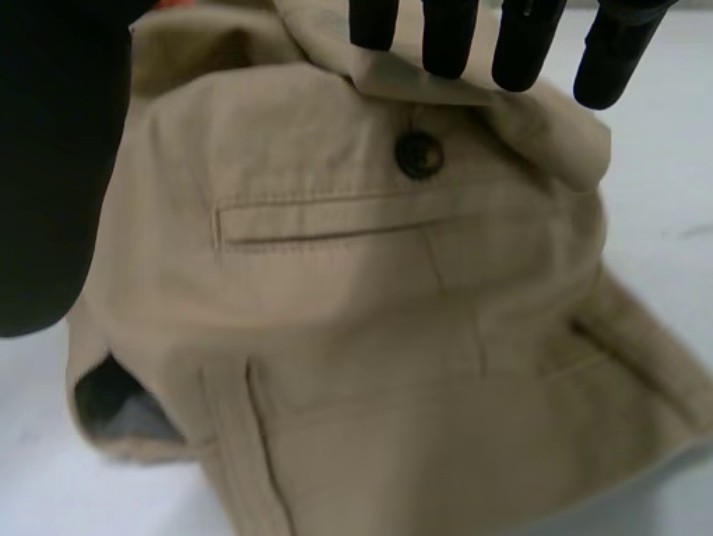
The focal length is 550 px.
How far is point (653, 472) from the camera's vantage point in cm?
15.1

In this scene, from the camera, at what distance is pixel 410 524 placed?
0.13 m

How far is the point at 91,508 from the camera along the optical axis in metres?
0.16

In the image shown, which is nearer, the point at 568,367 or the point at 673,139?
the point at 568,367

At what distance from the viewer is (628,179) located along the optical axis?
300 millimetres

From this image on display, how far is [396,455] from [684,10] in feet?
2.29

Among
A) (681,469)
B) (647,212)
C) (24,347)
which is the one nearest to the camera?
(681,469)

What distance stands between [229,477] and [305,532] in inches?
0.89

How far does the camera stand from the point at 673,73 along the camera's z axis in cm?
44.0

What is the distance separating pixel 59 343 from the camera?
0.22m

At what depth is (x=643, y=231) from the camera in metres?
0.26

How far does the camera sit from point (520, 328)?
162 millimetres

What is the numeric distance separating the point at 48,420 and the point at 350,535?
12.0 cm

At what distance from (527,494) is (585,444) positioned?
2.3 cm

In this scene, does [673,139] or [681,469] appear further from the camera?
[673,139]

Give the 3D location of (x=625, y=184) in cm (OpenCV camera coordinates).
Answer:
(14.3, -4.5, 29.6)

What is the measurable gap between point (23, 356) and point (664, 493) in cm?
22.9

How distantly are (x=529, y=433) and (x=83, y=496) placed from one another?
0.430ft

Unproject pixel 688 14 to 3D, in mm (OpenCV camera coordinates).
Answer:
(364, -278, 610)

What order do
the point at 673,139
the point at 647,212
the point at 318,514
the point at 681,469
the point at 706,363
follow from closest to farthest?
the point at 318,514 < the point at 681,469 < the point at 706,363 < the point at 647,212 < the point at 673,139

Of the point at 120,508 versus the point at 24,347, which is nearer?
the point at 120,508

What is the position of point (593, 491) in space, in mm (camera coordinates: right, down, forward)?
(61, 57, 141)

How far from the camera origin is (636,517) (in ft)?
0.48
